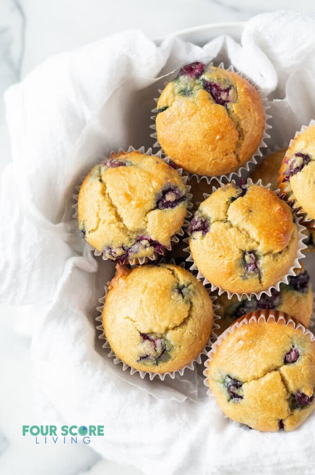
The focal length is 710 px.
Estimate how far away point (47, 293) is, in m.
0.425
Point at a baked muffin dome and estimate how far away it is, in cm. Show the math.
Pixel: (209, 120)
Endpoints: (182, 67), (235, 170)
Apparent size = sqrt((235 - 182)^2 + (170 - 67)^2) = 116 px
Physical size ≈ 6.7 cm
Distance = focal length * physical size / apparent size = 710 * 6.7 / 116 = 41.0 cm
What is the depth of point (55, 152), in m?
0.415
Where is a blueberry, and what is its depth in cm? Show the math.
Pixel: (170, 197)
Endpoints: (156, 204), (184, 191)
Apparent size = sqrt((184 - 156)^2 + (204 - 191)^2) = 31 px
Physical size ≈ 1.8 cm
Distance = focal length * physical size / apparent size = 710 * 1.8 / 31 = 41.2 cm
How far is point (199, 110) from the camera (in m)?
0.410
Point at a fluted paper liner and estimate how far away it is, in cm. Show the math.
Pixel: (148, 372)
Endpoints: (98, 337), (211, 343)
Apparent size = sqrt((211 - 98)^2 + (343 - 337)^2) = 113 px
Physical size ≈ 6.9 cm
Distance = focal length * physical size / apparent size = 710 * 6.9 / 113 = 43.4 cm
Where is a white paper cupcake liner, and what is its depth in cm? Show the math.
Pixel: (270, 288)
Endpoints: (202, 281), (304, 230)
Apparent size = sqrt((304 - 202)^2 + (281 - 230)^2) = 114 px
Physical size ≈ 6.8 cm
Distance = focal length * physical size / apparent size = 710 * 6.8 / 114 = 42.4 cm
